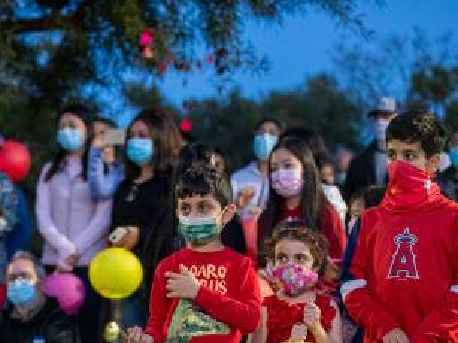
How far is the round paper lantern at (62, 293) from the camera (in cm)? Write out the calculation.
Opposite edges: (68, 272), (68, 314)
True span ≈ 28.6 cm
Span in pixels = 314 - 272 = 42 px
Focal length ≈ 1480 px
Depth = focal length · true span / span in pixels = 1480 · 28.6 / 42 = 1007.8 cm
